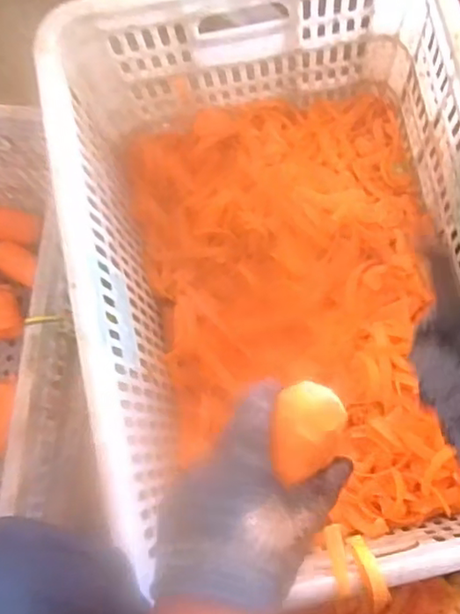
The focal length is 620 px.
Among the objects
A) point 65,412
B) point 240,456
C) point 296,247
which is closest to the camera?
point 240,456

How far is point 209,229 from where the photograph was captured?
2.810 ft

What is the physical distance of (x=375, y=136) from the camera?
843mm

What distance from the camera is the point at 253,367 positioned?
82.3 cm

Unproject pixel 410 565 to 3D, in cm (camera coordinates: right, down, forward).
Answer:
(15.7, 22.4, 50.7)

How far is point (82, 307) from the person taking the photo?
0.59 m

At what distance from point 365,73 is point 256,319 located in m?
0.37

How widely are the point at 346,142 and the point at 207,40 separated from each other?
0.24 m

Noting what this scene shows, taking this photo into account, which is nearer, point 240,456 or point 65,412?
point 240,456

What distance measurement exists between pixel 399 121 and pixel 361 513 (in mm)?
523

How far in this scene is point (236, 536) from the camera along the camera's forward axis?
337 mm

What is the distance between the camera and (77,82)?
0.72 meters

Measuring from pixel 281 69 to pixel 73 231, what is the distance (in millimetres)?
363

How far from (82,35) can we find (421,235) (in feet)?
1.46

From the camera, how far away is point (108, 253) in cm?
68.6

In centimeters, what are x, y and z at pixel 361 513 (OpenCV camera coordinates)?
(14.8, 23.2, 66.5)

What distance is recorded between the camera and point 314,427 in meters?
0.36

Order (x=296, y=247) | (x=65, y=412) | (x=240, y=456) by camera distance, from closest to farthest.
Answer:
(x=240, y=456) < (x=65, y=412) < (x=296, y=247)

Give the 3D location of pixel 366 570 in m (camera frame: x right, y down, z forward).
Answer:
(0.117, 0.225, 0.504)

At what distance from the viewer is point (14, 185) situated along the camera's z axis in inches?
34.79

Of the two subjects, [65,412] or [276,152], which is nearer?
[65,412]

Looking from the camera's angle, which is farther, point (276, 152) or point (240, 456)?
point (276, 152)

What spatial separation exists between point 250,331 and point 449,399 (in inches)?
20.58
